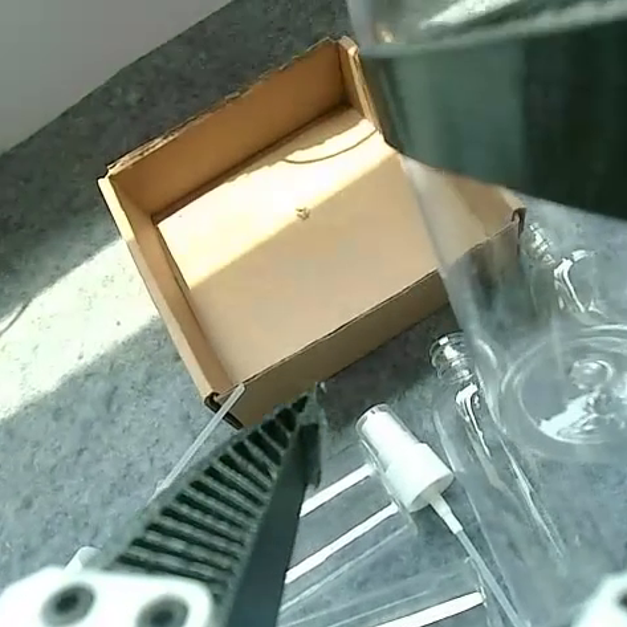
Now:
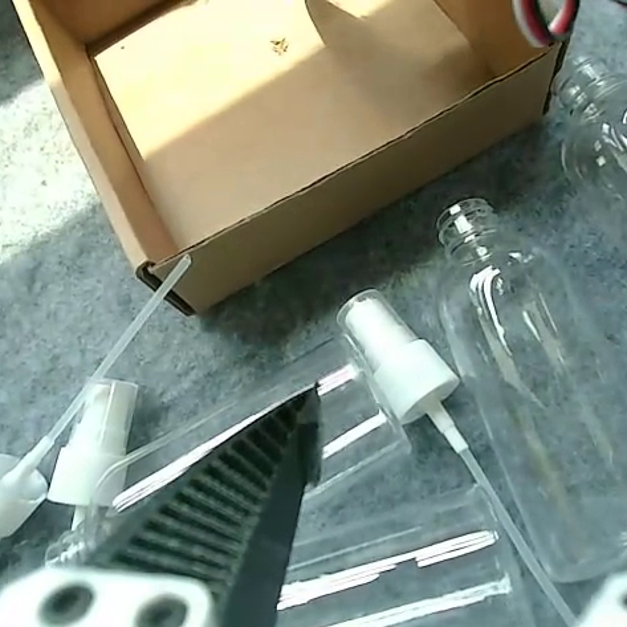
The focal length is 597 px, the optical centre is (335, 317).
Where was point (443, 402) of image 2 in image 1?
[442, 493]
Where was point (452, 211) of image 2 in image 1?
[441, 342]
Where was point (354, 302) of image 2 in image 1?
[369, 414]
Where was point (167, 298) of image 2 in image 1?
[224, 418]
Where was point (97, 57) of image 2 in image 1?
[159, 224]
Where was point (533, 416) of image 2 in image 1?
[513, 503]
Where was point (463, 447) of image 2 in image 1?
[458, 529]
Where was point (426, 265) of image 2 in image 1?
[424, 383]
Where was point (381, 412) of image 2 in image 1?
[393, 503]
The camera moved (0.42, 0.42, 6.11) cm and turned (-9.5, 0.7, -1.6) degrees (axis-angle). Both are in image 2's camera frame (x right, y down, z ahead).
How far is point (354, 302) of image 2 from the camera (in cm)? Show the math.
In image 1: (369, 414)
Lens distortion: small
Corrected for the turn = (369, 414) rotated by (9.5, -0.7, 1.6) degrees = (360, 315)
Disparity in y = 315 - 302 = 13 px
Pixels from centre = 315 - 317 = -2 px
Depth = (focal length × move down - pixels from centre × move ahead) / disparity = (597 × 0.42 - (-2) × 6.11) / 13 = (250.74 - (-12.22)) / 13 = 262.96 / 13 = 20.2 cm
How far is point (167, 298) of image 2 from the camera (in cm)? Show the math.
In image 1: (224, 418)
Lens distortion: small
Corrected for the turn = (224, 418) rotated by (9.5, -0.7, 1.6) degrees = (217, 315)
Disparity in x = 217 - 167 = 50 px
Pixels from centre = 217 - 335 = -118 px
Depth = (focal length × move right - pixels from centre × move ahead) / disparity = (597 × 0.42 - (-118) × 6.11) / 50 = (250.74 - (-720.98)) / 50 = 971.72 / 50 = 19.4 cm
